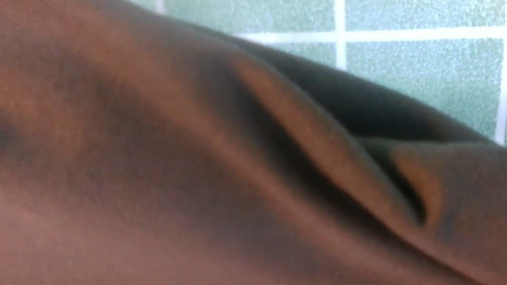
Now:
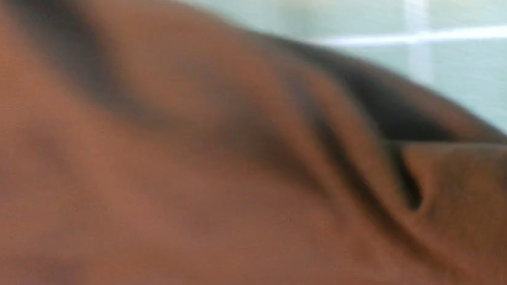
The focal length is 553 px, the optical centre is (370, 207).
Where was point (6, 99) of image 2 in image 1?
out of view
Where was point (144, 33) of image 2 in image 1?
out of view
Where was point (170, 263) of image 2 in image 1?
out of view
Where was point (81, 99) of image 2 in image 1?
out of view
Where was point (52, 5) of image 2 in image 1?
out of view
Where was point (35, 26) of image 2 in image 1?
out of view
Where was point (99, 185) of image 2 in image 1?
out of view
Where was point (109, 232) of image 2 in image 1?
out of view
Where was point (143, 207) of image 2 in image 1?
out of view
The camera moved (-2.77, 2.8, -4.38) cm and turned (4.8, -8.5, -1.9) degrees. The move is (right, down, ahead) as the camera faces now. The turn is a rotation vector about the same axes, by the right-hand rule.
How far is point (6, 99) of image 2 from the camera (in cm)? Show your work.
Same point in image 1: out of view, so can't triangulate
Depth ≈ 21.4 cm
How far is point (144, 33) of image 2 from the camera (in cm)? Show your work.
Same point in image 1: out of view, so can't triangulate
Depth ≈ 20.7 cm
